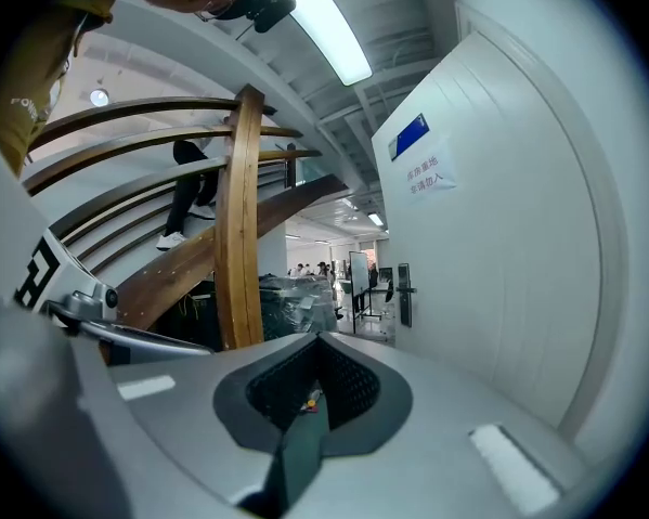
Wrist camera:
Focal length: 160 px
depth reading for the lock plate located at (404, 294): 0.805 m.
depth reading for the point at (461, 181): 0.472 m.
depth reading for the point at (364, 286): 3.613 m.
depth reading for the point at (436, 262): 0.626 m.
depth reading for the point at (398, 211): 0.823 m.
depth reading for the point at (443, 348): 0.565 m.
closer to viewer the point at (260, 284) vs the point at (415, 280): The point at (415, 280).
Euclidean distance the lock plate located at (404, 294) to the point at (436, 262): 0.252 m.
